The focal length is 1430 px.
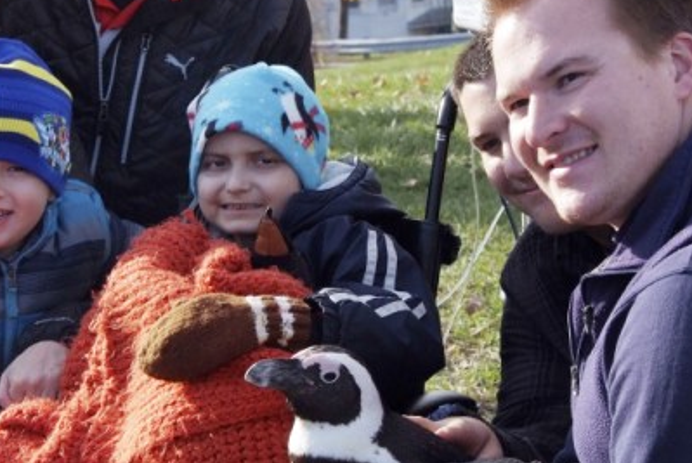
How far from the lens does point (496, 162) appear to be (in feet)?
9.65

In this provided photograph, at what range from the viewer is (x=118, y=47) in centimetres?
366

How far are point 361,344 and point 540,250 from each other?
43 cm

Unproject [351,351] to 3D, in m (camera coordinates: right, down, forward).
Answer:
(0.01, 0.23, 2.72)

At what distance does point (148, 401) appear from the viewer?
2.69 metres

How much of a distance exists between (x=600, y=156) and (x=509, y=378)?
976mm

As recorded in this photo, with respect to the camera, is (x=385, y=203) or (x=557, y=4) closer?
(x=557, y=4)

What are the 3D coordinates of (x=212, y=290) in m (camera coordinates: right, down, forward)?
(-0.26, 0.12, 2.81)

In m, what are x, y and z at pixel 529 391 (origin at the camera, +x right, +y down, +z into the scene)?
(0.38, 0.33, 2.95)

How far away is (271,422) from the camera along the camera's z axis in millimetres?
2617

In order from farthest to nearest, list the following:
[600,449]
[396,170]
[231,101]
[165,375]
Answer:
[396,170] > [231,101] > [165,375] > [600,449]

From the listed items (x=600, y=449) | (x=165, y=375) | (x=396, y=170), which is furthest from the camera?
(x=396, y=170)

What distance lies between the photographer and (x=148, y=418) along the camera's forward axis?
2650 millimetres

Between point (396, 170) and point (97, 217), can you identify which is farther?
point (396, 170)

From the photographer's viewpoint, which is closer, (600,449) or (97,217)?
(600,449)

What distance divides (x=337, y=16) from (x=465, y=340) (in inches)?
1535

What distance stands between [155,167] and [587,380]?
178cm

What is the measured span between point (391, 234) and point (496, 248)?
2841 mm

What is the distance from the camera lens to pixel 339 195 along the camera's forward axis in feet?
10.2

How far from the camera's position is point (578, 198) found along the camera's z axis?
2151 millimetres

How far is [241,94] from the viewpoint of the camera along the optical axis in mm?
3170

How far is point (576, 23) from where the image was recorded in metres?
2.14

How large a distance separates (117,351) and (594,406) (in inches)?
44.1
